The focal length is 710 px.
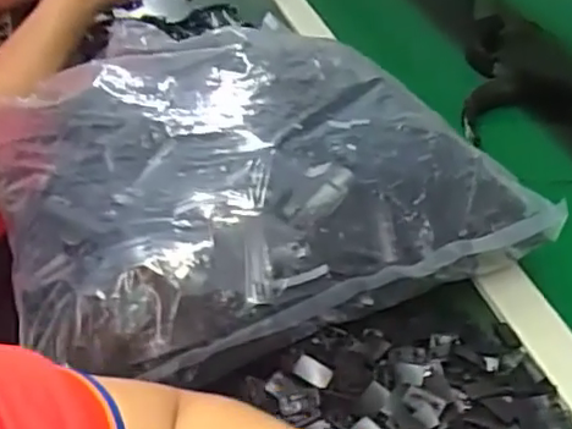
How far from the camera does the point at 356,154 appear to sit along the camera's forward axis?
1.629 feet

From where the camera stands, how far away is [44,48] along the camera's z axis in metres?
0.918

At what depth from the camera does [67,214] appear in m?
0.479

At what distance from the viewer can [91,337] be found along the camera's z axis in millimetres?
437

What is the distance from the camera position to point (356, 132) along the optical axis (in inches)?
20.27

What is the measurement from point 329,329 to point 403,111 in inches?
6.72

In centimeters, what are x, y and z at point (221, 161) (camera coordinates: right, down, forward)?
(-4.0, -3.3, 48.2)

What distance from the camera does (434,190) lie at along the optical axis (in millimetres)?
498

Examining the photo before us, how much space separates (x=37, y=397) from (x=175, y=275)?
0.546 feet

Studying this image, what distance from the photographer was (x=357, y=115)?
52.5cm

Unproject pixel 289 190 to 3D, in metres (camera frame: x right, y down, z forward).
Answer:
(0.003, -0.015, 0.475)

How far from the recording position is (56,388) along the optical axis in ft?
0.977

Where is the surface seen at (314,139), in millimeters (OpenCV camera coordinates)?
(21, -50, 497)

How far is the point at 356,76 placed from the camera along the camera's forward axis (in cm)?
57.3

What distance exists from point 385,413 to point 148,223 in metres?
0.192

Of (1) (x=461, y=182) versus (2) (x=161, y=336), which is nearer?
(2) (x=161, y=336)

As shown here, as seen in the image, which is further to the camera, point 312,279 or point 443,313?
point 443,313

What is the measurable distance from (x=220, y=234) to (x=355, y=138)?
127 millimetres

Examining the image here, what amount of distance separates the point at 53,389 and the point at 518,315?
37.0 cm

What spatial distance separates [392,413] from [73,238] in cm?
22.6
